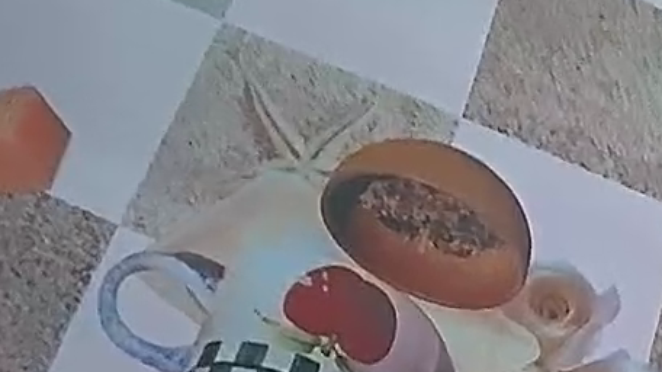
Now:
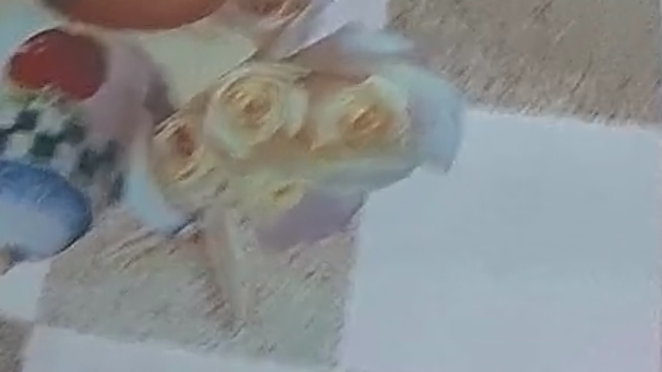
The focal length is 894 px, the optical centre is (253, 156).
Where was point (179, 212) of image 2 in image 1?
out of view
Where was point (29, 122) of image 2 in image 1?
out of view
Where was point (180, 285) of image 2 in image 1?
out of view
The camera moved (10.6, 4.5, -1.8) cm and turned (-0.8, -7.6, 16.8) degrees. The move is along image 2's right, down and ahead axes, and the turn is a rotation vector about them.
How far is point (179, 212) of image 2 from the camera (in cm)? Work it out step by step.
In image 1: out of view, so can't triangulate
Depth by eye: about 19.8 cm
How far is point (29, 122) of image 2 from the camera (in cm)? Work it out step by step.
In image 1: out of view, so can't triangulate
Depth by eye: about 21.3 cm
